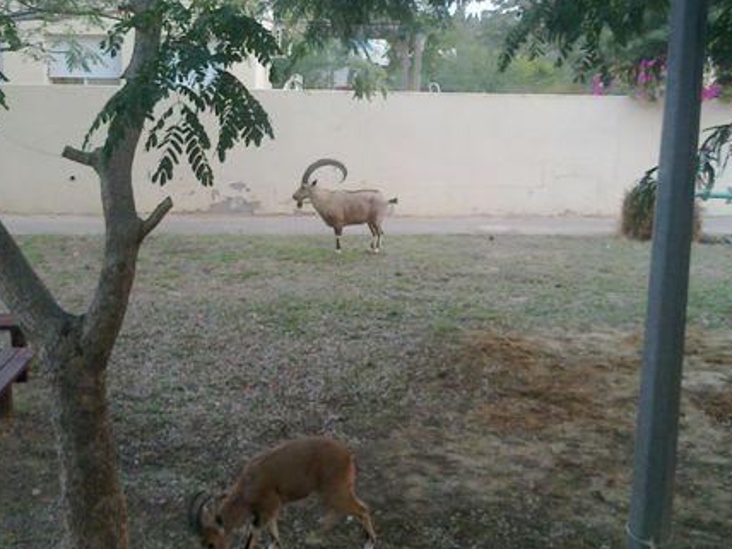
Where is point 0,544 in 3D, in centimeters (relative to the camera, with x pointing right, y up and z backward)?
(-198, -147, -490)

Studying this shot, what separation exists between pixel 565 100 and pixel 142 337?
12.2 m

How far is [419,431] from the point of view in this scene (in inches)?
265

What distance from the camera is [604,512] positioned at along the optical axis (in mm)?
5471

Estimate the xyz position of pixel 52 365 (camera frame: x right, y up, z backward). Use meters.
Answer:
(-1.27, -0.37, -3.66)

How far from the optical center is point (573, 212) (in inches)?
754

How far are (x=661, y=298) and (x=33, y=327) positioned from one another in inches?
94.7

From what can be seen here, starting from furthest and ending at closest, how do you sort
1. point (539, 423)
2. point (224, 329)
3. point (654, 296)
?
point (224, 329) → point (539, 423) → point (654, 296)

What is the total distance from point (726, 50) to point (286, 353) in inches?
183

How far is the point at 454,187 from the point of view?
1866 cm

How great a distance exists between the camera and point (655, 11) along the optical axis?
7125 mm

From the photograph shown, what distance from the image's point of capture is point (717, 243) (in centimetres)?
1606

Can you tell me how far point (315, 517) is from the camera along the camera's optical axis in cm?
535

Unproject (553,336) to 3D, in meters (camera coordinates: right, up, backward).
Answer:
(1.89, -0.62, -9.34)

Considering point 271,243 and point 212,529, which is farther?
point 271,243

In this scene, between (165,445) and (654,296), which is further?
(165,445)

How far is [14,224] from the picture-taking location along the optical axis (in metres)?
16.1

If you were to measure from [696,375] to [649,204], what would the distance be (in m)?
3.24

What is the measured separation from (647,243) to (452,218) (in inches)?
163

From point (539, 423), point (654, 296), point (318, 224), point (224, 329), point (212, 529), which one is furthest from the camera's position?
point (318, 224)

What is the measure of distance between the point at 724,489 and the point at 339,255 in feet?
27.7

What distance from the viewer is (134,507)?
5.37m

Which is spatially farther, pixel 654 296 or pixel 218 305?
pixel 218 305
